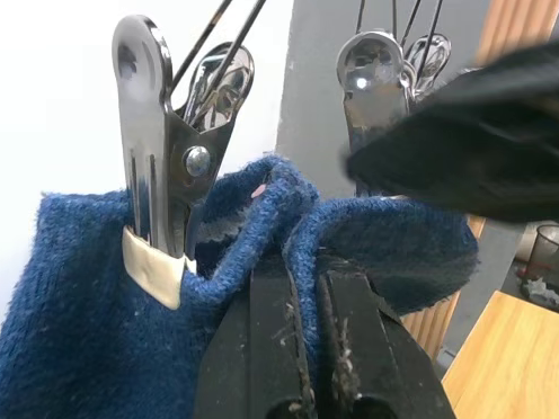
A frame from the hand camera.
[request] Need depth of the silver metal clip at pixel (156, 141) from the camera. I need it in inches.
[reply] about 3.3 in
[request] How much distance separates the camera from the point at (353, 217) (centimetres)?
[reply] about 9.6 cm
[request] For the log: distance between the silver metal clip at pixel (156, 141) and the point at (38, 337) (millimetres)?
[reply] about 51 mm
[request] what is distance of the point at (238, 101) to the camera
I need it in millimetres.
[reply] about 98 mm
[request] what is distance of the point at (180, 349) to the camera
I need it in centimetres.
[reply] about 9.4 cm
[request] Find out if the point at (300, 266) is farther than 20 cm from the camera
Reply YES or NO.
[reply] NO
